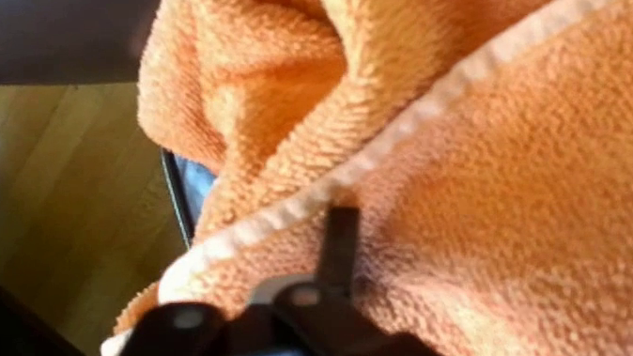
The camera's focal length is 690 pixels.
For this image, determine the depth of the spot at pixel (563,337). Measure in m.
0.145 metres
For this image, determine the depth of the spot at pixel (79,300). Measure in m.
1.157 metres
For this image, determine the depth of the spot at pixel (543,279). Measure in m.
0.146 metres
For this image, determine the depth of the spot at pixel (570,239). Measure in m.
0.146 metres
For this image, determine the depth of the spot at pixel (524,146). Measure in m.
0.150 metres
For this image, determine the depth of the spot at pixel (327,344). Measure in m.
0.104 metres
